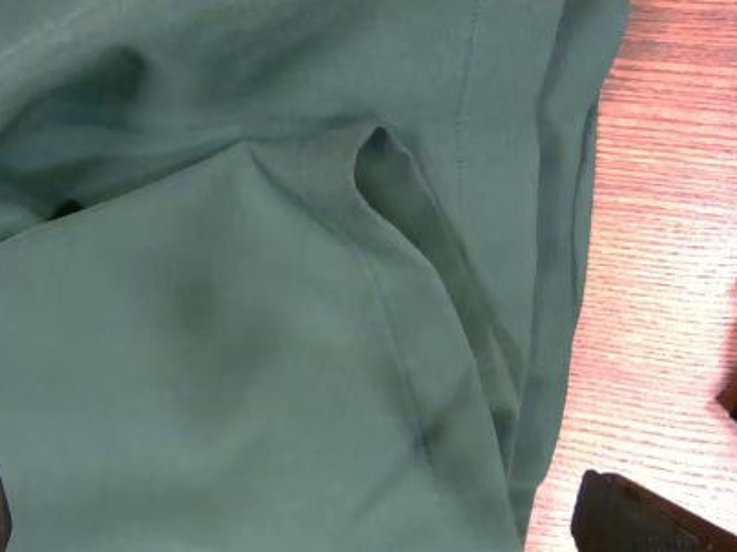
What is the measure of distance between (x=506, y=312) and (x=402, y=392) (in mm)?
41

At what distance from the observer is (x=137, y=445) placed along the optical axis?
18.7 centimetres

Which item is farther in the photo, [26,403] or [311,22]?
[26,403]

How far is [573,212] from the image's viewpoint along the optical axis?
18.7cm

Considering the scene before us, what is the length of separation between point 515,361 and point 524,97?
8.0 centimetres

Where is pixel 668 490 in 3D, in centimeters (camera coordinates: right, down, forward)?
(10.1, 7.3, 21.1)

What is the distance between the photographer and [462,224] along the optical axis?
18.3 cm

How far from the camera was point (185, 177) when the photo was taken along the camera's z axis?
6.90 inches

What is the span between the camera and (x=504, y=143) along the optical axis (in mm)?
177

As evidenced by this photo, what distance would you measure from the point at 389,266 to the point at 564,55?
0.077 metres

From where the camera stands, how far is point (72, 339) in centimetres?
18.2

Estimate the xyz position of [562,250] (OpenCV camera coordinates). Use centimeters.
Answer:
(5.9, -0.8, 18.9)

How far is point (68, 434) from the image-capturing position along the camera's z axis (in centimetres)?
18.7

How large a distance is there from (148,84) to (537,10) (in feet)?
0.363

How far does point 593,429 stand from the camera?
0.676 ft

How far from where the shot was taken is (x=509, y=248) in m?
0.185

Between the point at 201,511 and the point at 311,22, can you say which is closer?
the point at 311,22

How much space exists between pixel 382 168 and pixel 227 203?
4.8 cm

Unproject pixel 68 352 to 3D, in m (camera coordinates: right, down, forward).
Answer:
(-0.098, 0.025, 0.183)

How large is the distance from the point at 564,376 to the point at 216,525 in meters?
0.124
